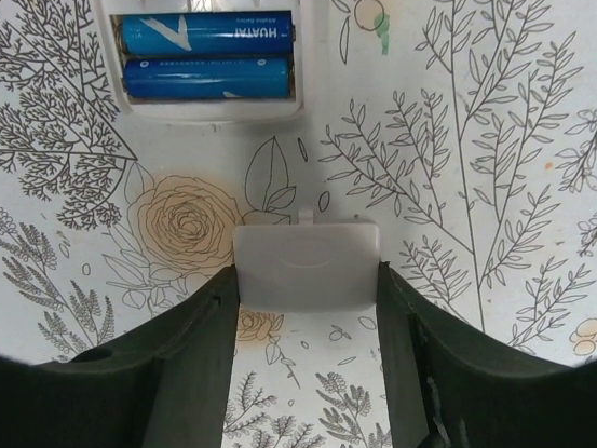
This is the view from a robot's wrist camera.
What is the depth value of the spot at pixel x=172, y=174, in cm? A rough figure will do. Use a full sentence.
From where the picture was taken, the spot at pixel x=172, y=174 is about 14 cm away.
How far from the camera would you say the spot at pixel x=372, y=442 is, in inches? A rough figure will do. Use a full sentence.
The spot at pixel x=372, y=442 has a depth from the camera of 4 in.
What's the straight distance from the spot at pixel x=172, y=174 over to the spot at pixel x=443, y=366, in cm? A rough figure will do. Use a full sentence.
Measured in 3D, the distance from the spot at pixel x=172, y=174 to the spot at pixel x=443, y=366 is 11 cm.
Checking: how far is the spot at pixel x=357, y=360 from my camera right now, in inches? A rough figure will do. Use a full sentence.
From the viewpoint of this photo, the spot at pixel x=357, y=360 is 7 in away.
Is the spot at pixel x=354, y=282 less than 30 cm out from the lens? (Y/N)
Y
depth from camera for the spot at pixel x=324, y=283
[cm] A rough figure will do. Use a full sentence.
The depth of the spot at pixel x=324, y=283 is 14 cm.
